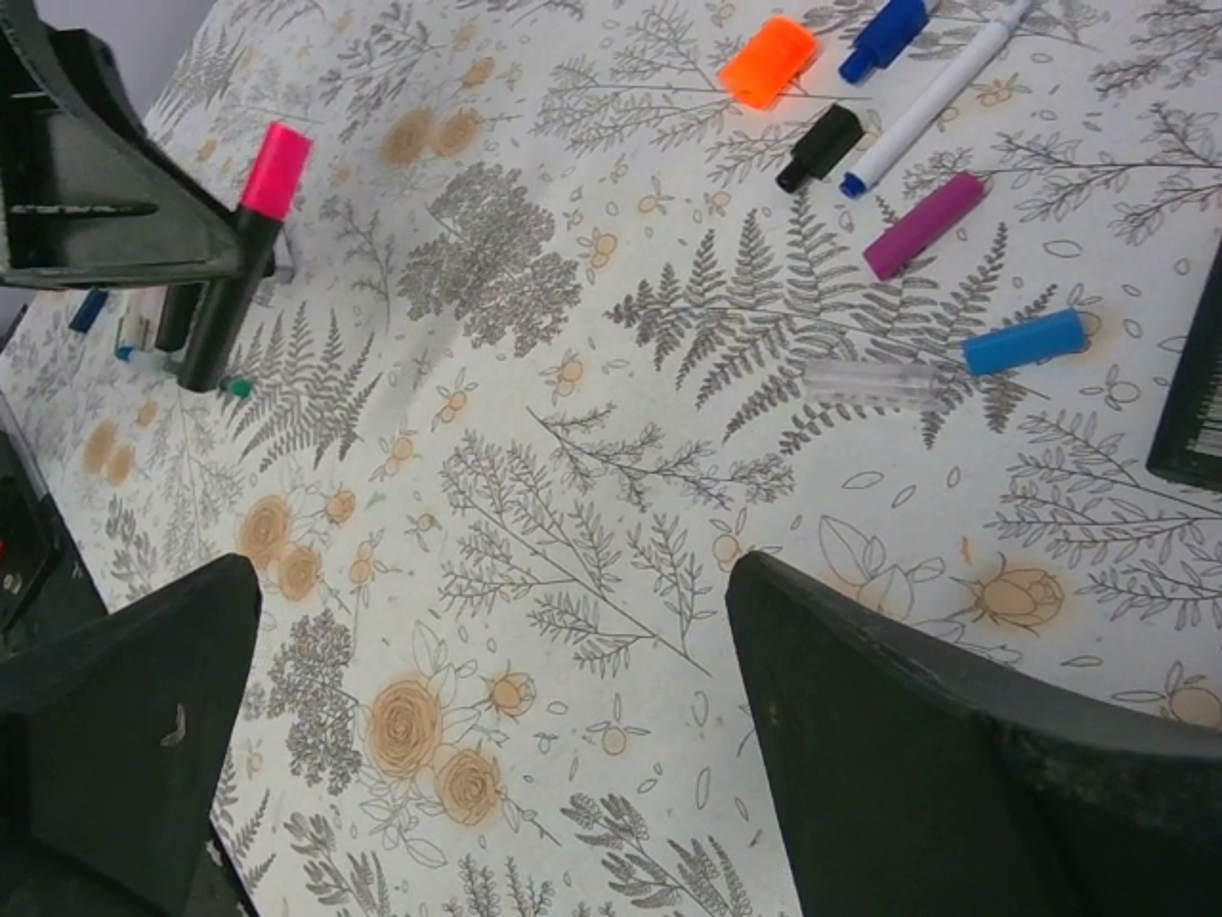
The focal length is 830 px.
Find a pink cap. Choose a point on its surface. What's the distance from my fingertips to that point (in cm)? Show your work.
Where the fingertips would meet: at (492, 569), depth ≈ 14.9 cm
Pink cap: at (283, 153), depth ≈ 30.0 cm
Forward = object depth − fingertip depth = 30.0 − 14.9 = 15.1 cm
Right of the fingertips ≈ -7.7 cm
Down from the fingertips ≈ -13.3 cm
Total distance = √(forward² + right² + down²) = √(15.1² + (-7.7)² + (-13.3)²) = 21.5 cm
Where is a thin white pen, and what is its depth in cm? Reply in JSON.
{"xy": [902, 134], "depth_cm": 28.9}
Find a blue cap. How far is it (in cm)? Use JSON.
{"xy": [1043, 339], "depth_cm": 24.0}
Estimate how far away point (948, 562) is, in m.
0.243
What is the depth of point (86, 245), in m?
0.296
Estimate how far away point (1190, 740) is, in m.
0.065
